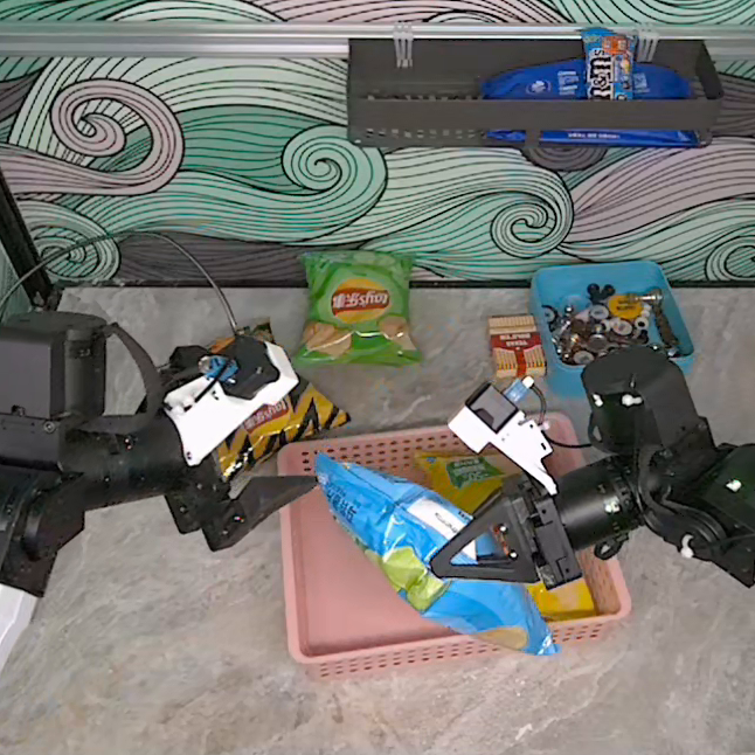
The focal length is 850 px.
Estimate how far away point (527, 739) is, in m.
0.84
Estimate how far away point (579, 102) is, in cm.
93.1
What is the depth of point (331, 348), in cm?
109.8
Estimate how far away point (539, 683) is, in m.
0.87
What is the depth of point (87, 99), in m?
1.05
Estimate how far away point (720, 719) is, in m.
0.85
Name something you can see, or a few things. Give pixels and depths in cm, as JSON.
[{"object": "red playing card box", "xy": [518, 352], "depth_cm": 113.5}, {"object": "small snack packet on shelf", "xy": [609, 50], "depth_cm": 92.5}, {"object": "blue packet on shelf", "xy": [546, 80], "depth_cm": 94.7}]
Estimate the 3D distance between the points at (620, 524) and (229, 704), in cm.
47.3
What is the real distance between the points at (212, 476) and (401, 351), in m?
0.56
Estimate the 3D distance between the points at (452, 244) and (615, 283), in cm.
24.0
